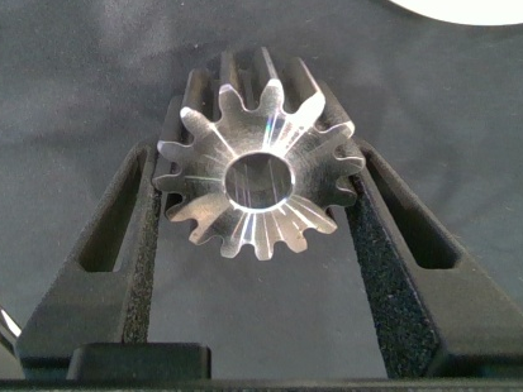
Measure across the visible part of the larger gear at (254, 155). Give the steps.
Actual size ≈ 4.9 cm
Edge pixels: (164, 127), (349, 185)
Apparent size = sqrt((349 - 164)^2 + (185 - 127)^2) = 194 px
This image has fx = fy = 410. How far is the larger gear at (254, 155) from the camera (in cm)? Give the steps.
Depth = focal length * actual size / apparent size = 410 * 4.9 / 194 = 10.4 cm
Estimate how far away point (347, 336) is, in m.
0.22
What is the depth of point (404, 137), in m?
0.15
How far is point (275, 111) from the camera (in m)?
0.09
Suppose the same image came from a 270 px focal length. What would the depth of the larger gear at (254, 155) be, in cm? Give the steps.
Depth = focal length * actual size / apparent size = 270 * 4.9 / 194 = 6.8 cm
